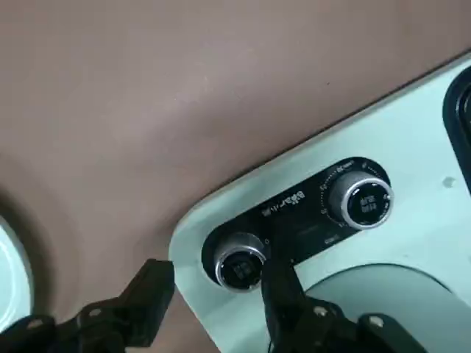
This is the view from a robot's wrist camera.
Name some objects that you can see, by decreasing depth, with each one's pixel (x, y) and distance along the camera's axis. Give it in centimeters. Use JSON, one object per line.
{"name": "white plate", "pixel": [16, 289], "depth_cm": 22.9}
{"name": "white kitchen appliance", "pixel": [380, 198], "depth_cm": 16.7}

